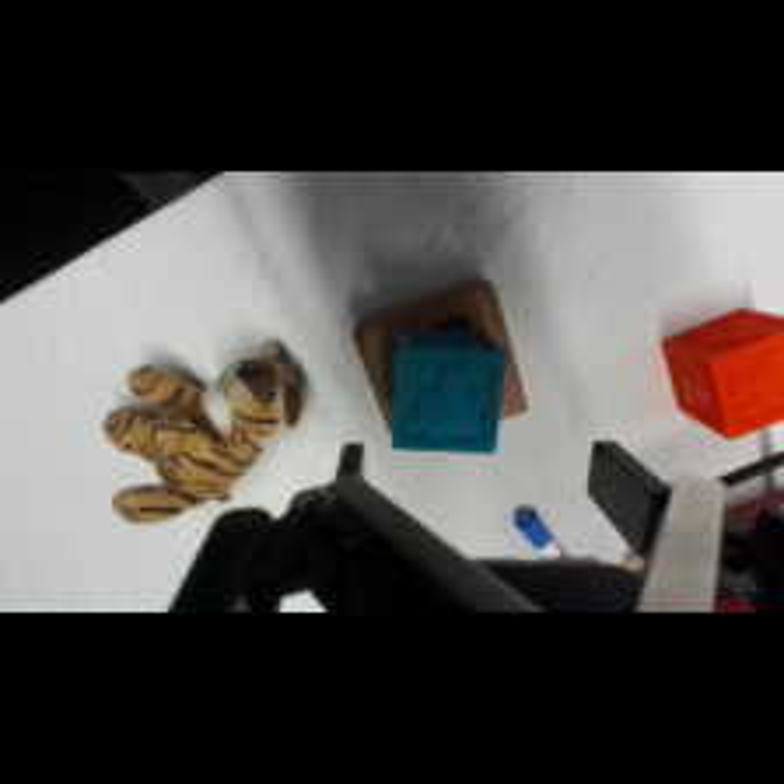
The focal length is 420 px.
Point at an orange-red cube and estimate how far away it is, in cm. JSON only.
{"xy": [733, 369], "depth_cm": 24.8}
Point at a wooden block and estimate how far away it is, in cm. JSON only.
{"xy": [512, 390], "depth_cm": 26.6}
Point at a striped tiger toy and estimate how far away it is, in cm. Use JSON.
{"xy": [197, 435], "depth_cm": 26.1}
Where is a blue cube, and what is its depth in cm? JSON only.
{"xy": [449, 393], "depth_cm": 21.6}
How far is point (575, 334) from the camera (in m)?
0.288
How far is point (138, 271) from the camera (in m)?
0.280
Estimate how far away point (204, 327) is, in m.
0.291
